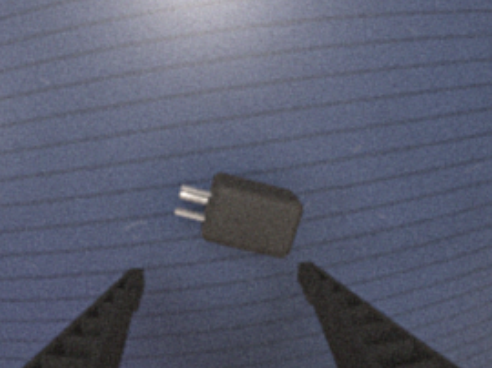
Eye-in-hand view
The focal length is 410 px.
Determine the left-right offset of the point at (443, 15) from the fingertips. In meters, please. Right by 0.140 m
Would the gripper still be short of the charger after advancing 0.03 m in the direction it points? No
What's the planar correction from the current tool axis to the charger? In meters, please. Right by 0.013 m; up by 0.025 m
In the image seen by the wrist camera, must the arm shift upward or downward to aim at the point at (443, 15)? Up
